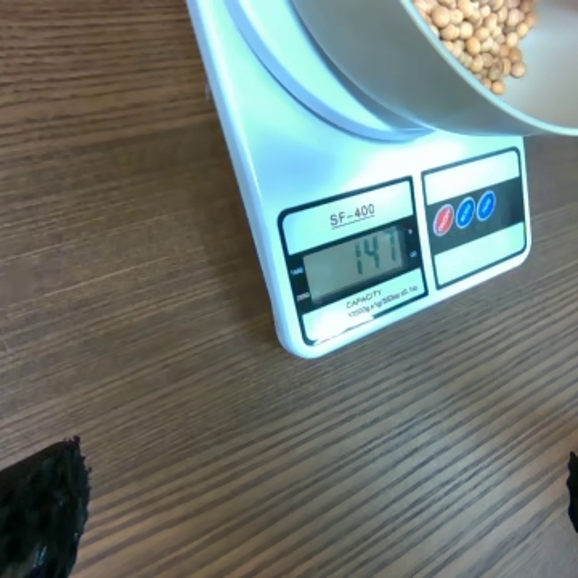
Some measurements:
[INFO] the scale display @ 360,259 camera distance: 0.215 meters
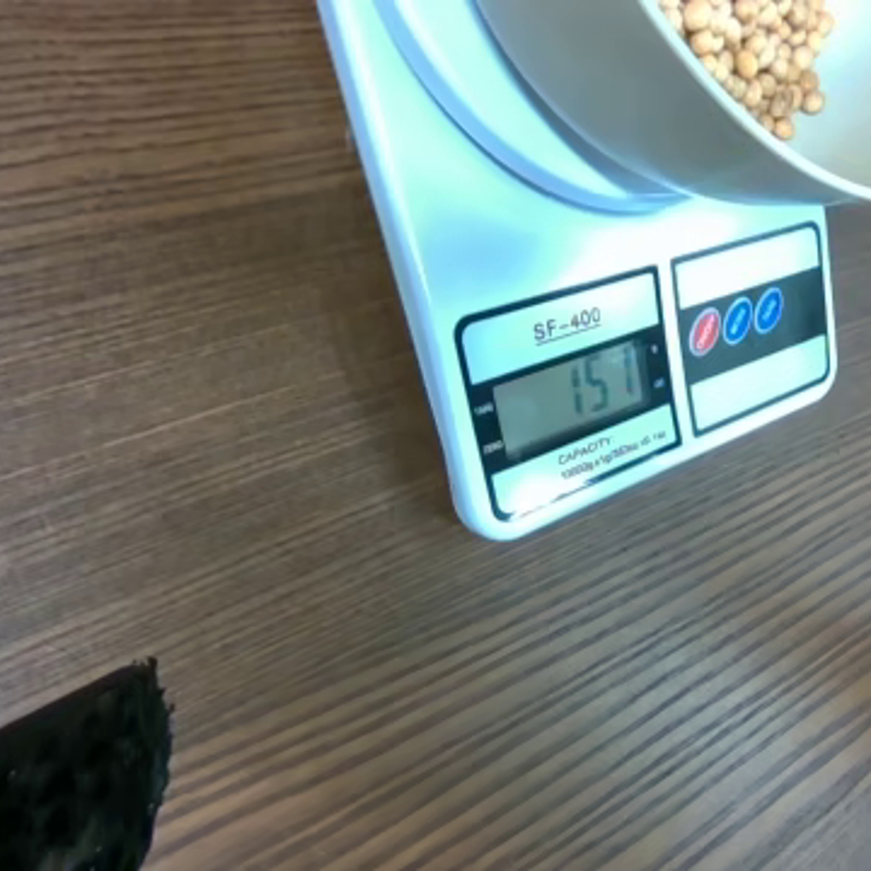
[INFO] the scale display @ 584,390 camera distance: 0.216 meters
